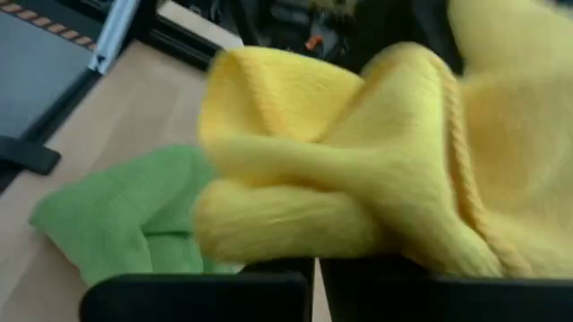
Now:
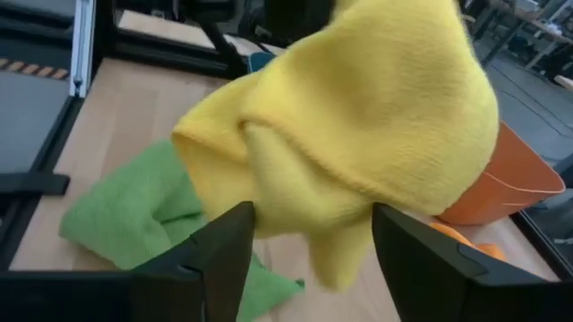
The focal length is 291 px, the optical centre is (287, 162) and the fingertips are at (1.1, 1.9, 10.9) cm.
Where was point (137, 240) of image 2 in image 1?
[116, 252]
